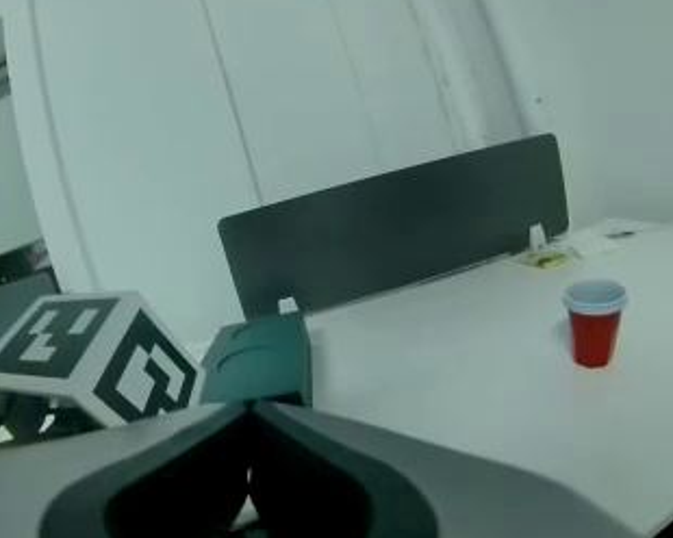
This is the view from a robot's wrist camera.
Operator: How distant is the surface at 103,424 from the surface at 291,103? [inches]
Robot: 30.1 in.
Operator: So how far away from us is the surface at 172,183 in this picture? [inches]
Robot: 27.1 in.
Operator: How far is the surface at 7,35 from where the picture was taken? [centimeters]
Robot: 48.3 cm.
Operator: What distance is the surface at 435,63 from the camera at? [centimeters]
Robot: 74.6 cm.
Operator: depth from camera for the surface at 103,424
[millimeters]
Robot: 96 mm.
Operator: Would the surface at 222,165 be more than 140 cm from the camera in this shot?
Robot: Nope.
